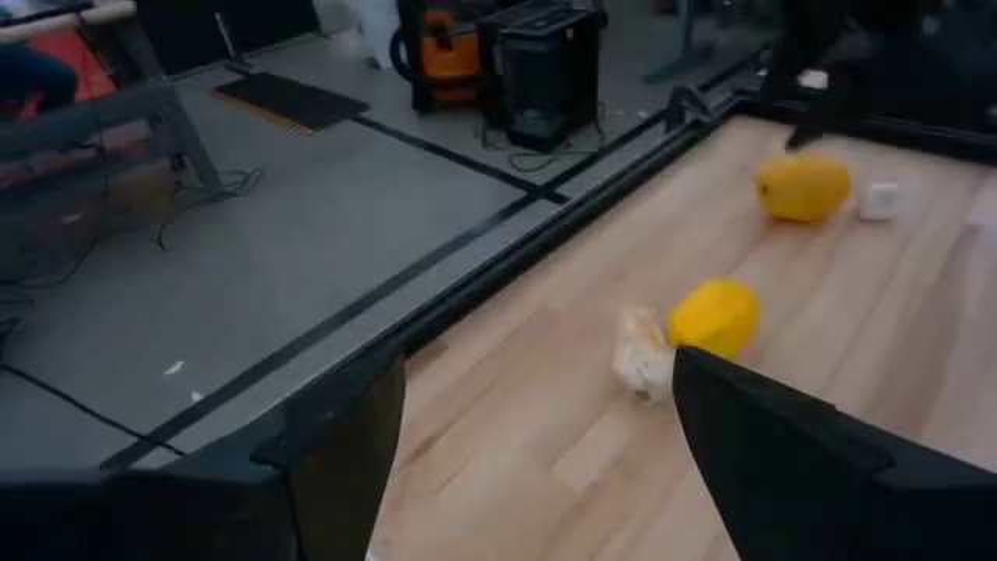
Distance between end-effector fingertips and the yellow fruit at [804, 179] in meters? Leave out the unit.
0.402
